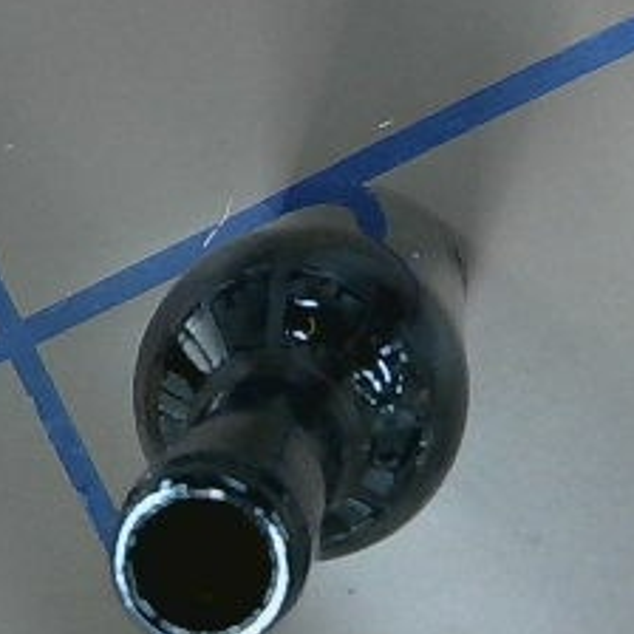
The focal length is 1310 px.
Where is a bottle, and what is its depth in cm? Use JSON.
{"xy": [298, 468], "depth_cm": 20.1}
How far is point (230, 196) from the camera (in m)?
0.43
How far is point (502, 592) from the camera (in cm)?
43.2
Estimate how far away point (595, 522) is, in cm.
42.5
